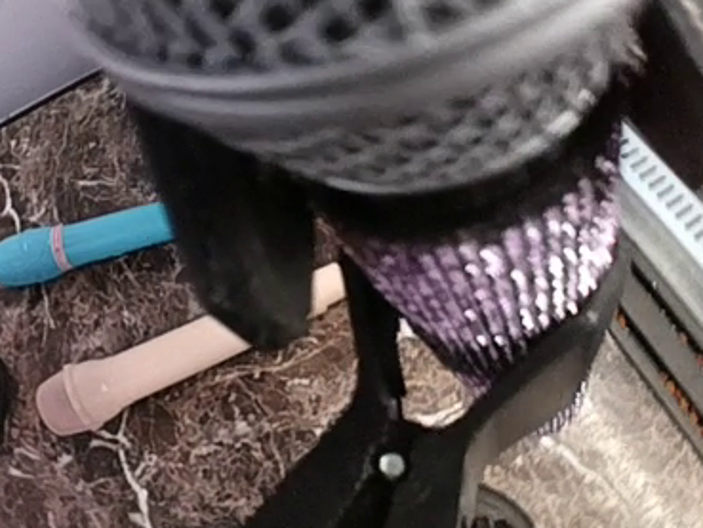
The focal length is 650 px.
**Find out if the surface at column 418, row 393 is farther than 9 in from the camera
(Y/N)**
Y

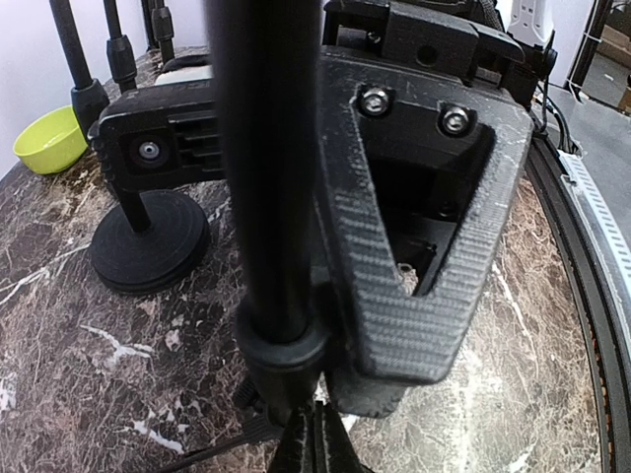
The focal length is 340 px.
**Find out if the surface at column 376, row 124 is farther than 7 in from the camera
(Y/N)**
N

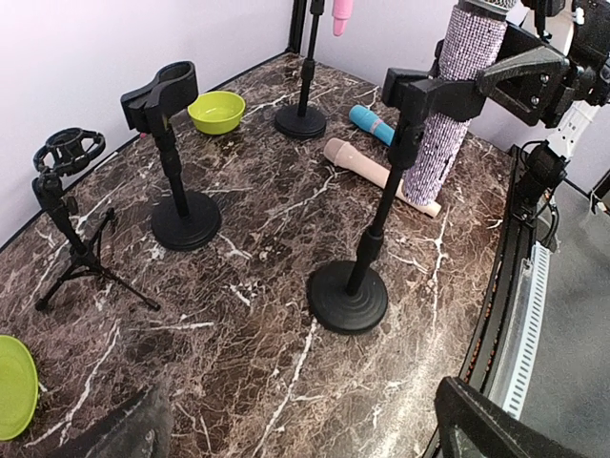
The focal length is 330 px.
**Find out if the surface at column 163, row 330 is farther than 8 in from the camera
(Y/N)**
Y

